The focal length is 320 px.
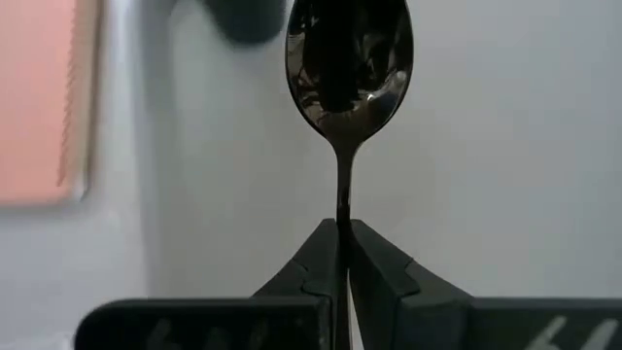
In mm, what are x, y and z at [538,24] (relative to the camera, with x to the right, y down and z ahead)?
(227, -155, 314)

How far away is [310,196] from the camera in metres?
0.24

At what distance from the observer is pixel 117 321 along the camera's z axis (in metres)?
0.04

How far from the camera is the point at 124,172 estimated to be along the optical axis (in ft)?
0.76

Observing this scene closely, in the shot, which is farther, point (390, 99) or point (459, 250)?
point (459, 250)

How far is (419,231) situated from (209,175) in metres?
0.17

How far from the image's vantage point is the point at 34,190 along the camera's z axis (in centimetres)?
21.7

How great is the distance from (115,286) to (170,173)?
0.09 m

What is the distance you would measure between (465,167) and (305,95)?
209 mm

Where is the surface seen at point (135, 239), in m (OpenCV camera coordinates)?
(-0.126, 0.043, 0.221)

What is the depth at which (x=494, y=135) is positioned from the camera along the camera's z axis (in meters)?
0.28

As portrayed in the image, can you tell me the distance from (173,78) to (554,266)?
34.3 cm

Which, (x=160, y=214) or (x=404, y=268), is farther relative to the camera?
(x=160, y=214)

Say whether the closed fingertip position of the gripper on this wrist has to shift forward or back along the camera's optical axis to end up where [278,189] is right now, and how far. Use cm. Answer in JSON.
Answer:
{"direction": "forward", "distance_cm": 13.0}

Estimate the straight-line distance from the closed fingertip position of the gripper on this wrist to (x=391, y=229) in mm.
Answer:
142

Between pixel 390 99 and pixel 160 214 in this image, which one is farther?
pixel 160 214

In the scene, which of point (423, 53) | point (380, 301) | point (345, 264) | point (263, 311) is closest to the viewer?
point (263, 311)

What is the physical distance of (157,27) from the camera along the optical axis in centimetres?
26.2

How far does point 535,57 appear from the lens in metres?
0.30

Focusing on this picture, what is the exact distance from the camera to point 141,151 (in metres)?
0.24

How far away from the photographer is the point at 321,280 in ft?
0.21

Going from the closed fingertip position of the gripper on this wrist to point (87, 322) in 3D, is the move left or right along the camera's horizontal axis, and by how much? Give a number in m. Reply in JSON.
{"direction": "left", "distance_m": 0.036}

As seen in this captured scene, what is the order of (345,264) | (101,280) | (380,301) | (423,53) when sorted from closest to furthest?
(380,301) < (345,264) < (101,280) < (423,53)

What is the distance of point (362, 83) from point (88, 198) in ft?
0.71

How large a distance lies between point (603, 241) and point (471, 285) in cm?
13.0

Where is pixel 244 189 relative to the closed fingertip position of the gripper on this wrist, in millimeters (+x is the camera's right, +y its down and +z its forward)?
(-62, -11, 127)

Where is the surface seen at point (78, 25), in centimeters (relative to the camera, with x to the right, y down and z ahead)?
(-18.0, -11.6, 23.7)
